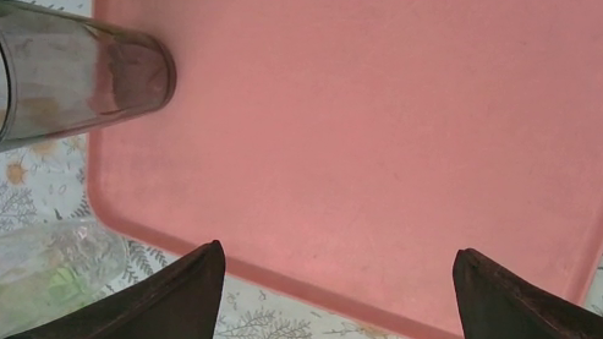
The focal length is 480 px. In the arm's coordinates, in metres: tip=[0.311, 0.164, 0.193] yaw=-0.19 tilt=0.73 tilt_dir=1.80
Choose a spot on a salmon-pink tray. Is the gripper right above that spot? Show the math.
Salmon-pink tray: pixel (418, 81)
Going straight down, the gripper lands at: (433, 170)
Gap right in the image ~ -0.011 m
Gap up in the image ~ 0.056 m
Image right, in the arm's axes = (cos(yaw), sin(yaw)) = (cos(-0.19), sin(-0.19)) = (0.982, -0.189)
Image up, in the arm's axes = (-sin(yaw), cos(yaw)) = (0.189, 0.982)
Move = gap right * image right + gap up * image up = -0.011 * (0.982, -0.189) + 0.056 * (0.189, 0.982) = (0.000, 0.057) m
Goal = tip + move = (0.311, 0.164) + (0.000, 0.057) = (0.311, 0.221) m
Length of the move = sqrt(0.000**2 + 0.057**2) = 0.057 m
Lined up (within 0.02 m)? 0.057 >= 0.02, so no
